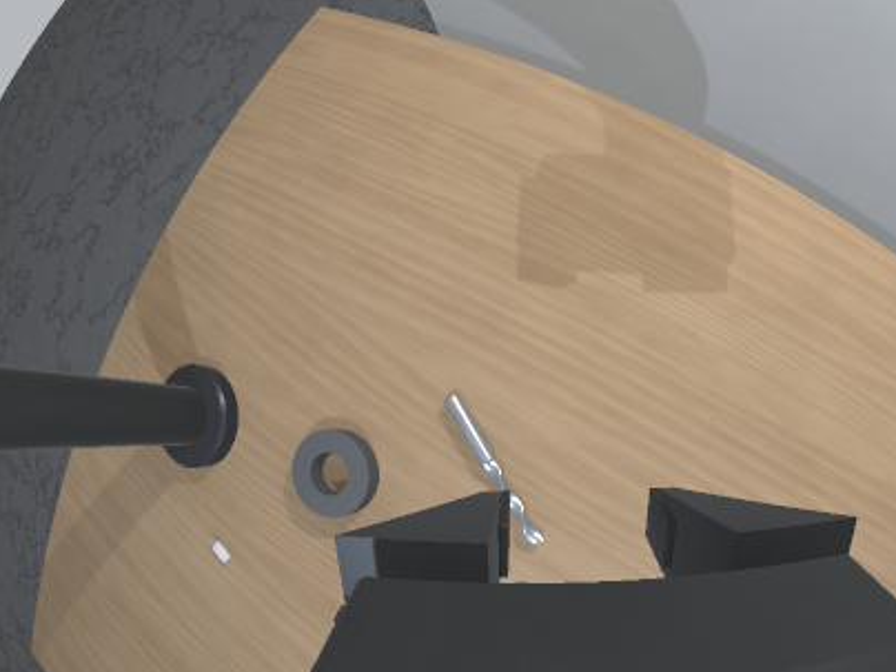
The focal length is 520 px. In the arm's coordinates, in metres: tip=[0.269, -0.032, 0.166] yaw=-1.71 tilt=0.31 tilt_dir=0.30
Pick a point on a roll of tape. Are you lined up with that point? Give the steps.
Roll of tape: pixel (316, 482)
Spot straight below the gripper: (587, 462)
Error right in the image ≈ -0.198 m
Error up in the image ≈ -0.020 m
Image right, in the arm's axes = (cos(yaw), sin(yaw)) = (cos(-1.71), sin(-1.71)) = (-0.139, -0.990)
Image up, in the arm's axes = (-sin(yaw), cos(yaw)) = (0.990, -0.139)
Move = error right × image right + error up × image up = -0.198 × (-0.139, -0.990) + (-0.020) × (0.990, -0.139) = (0.008, 0.199) m
Target = tip + move = (0.269, -0.032) + (0.008, 0.199) = (0.277, 0.167) m
Length of the move = √(0.008² + 0.199²) = 0.199 m
Lined up (within 0.02 m)? 0.199 ≥ 0.02, so no
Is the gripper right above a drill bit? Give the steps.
Drill bit: pixel (489, 464)
Spot straight below the gripper: (587, 462)
Error right in the image ≈ -0.066 m
Error up in the image ≈ -0.001 m
Image right, in the arm's axes = (cos(yaw), sin(yaw)) = (cos(-1.71), sin(-1.71)) = (-0.139, -0.990)
Image up, in the arm's axes = (-sin(yaw), cos(yaw)) = (0.990, -0.139)
Move = error right × image right + error up × image up = -0.066 × (-0.139, -0.990) + (-0.001) × (0.990, -0.139) = (0.008, 0.065) m
Target = tip + move = (0.269, -0.032) + (0.008, 0.065) = (0.277, 0.033) m
Length of the move = √(0.008² + 0.065²) = 0.065 m
Lined up (within 0.02 m)? 0.065 ≥ 0.02, so no
